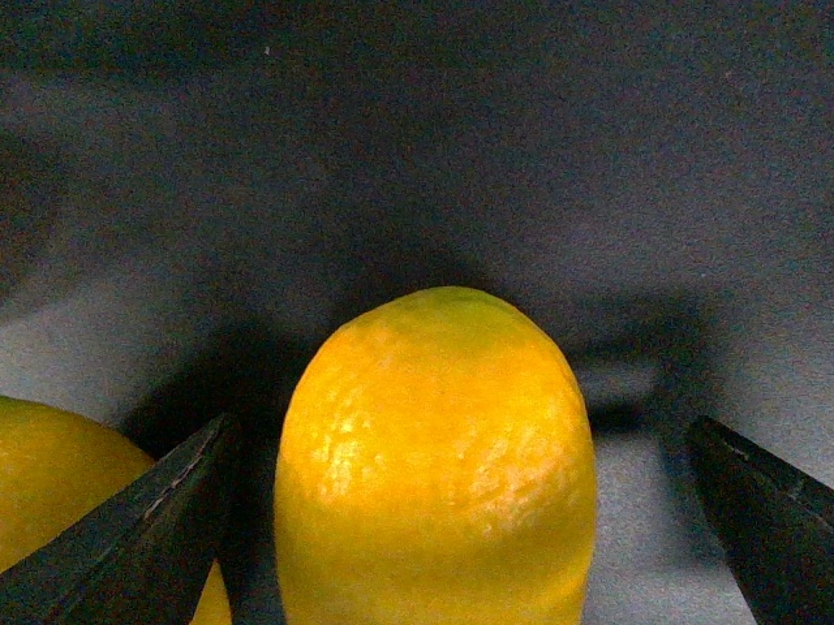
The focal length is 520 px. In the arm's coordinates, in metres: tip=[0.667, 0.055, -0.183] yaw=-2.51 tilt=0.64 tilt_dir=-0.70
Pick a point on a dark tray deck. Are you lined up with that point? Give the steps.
Dark tray deck: pixel (391, 156)
Going straight down, the gripper lands at: (457, 434)
Offset right in the picture ≈ -0.017 m
Offset up in the picture ≈ 0.060 m
Picture right, in the arm's axes = (cos(yaw), sin(yaw)) = (cos(-2.51), sin(-2.51)) = (-0.807, -0.590)
Picture up, in the arm's axes = (-sin(yaw), cos(yaw)) = (0.590, -0.807)
Move = offset right × picture right + offset up × picture up = -0.017 × (-0.807, -0.590) + 0.060 × (0.590, -0.807) = (0.049, -0.038) m
Goal = tip + move = (0.667, 0.055) + (0.049, -0.038) = (0.716, 0.017) m
Length of the move = √(0.049² + (-0.038)²) = 0.062 m
Lined up (within 0.02 m)? 0.062 ≥ 0.02, so no
